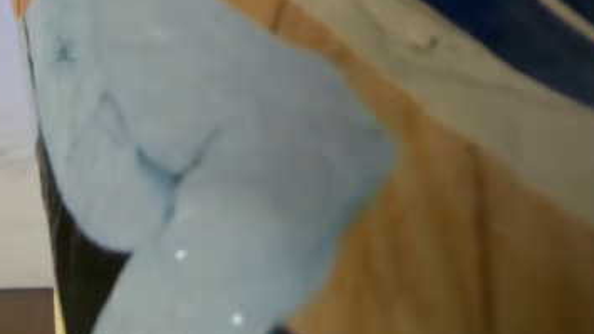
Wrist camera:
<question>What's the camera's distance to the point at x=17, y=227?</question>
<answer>Close to 14.3 in.</answer>
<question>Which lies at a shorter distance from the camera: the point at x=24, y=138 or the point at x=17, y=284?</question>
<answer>That would be the point at x=24, y=138.</answer>
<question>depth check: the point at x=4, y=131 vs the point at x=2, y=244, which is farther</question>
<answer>The point at x=2, y=244 is farther.</answer>
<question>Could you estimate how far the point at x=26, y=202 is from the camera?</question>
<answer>About 12.9 in.</answer>
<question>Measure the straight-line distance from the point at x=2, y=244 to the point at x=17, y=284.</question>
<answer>About 3.4 in.</answer>
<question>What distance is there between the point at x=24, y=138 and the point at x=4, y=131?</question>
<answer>About 0.5 in apart.</answer>
